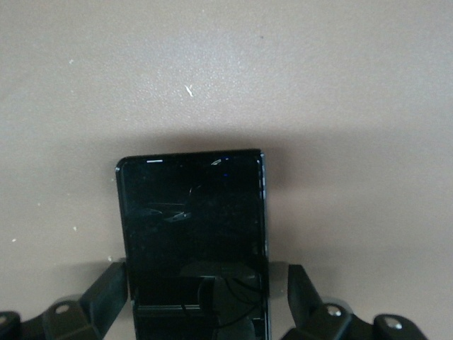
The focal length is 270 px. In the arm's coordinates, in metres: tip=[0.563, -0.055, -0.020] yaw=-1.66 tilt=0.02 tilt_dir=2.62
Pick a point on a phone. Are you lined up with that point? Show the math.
Phone: pixel (192, 244)
Where the gripper would land: (210, 270)
Error right in the picture ≈ -0.006 m
Error up in the picture ≈ 0.029 m
Picture right, in the arm's axes = (cos(yaw), sin(yaw)) = (cos(-1.66), sin(-1.66)) = (-0.089, -0.996)
Picture up, in the arm's axes = (-sin(yaw), cos(yaw)) = (0.996, -0.089)
Move = error right · picture right + error up · picture up = -0.006 · (-0.089, -0.996) + 0.029 · (0.996, -0.089) = (0.029, 0.003) m
Goal = tip + move = (0.563, -0.055) + (0.029, 0.003) = (0.592, -0.052) m
Length of the move = √(0.029² + 0.003²) = 0.029 m
Lined up (within 0.02 m)? 0.029 ≥ 0.02, so no
